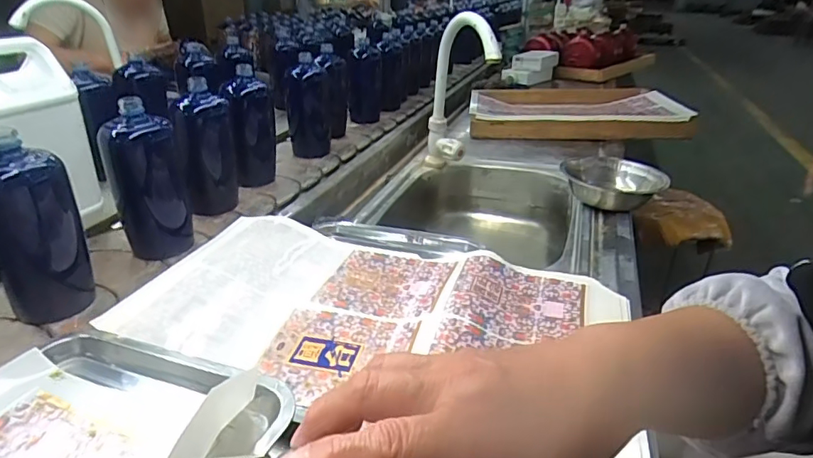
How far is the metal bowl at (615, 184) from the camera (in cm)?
83.3
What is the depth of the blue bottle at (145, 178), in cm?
64.5
